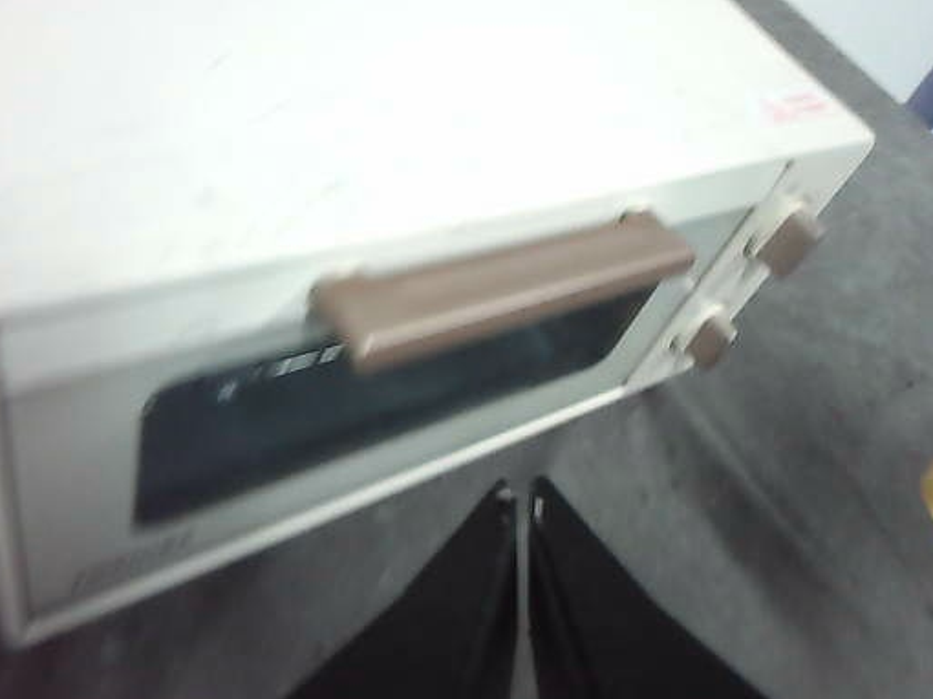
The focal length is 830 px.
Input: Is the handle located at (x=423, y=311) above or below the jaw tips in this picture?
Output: The handle located at (x=423, y=311) appears above the jaw tips in the picture.
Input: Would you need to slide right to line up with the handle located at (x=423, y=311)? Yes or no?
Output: no
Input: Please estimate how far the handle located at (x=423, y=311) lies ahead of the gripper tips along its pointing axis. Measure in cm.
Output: The gripper's remaining advance to be level with the handle located at (x=423, y=311) is 10.2 cm.
